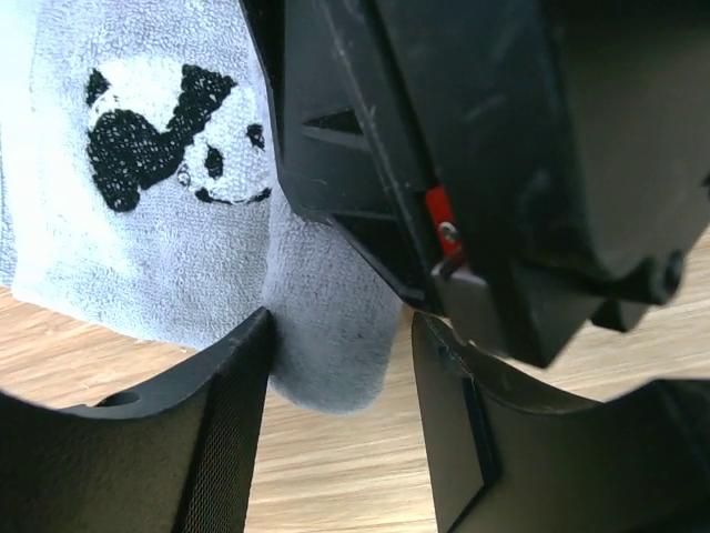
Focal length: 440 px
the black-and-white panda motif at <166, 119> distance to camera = 5.3 inches
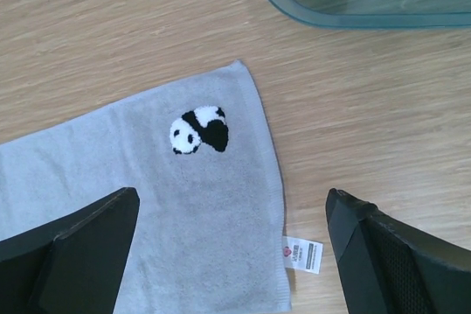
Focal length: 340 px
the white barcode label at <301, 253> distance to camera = 13.0 inches
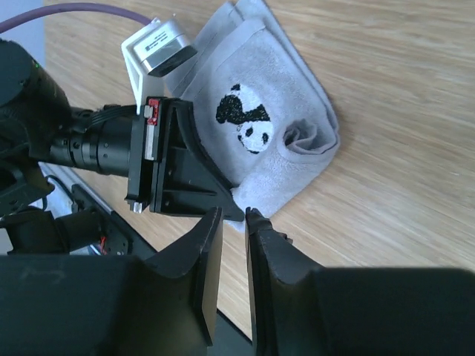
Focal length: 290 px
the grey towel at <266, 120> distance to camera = 9.9 inches
